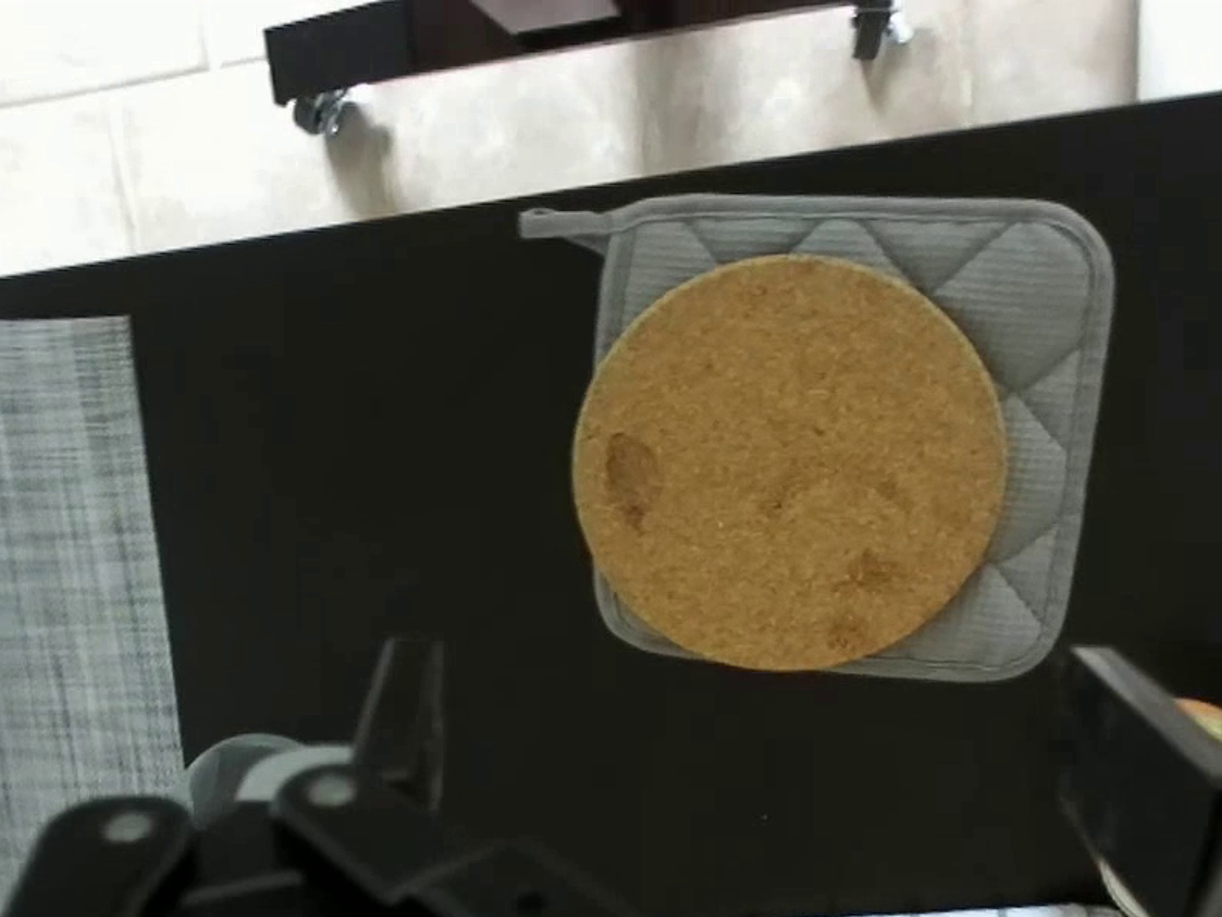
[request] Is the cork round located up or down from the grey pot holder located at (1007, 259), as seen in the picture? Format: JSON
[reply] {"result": "down"}
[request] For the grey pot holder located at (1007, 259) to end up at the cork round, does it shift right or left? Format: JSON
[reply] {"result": "left"}
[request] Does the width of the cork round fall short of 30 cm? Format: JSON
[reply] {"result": true}
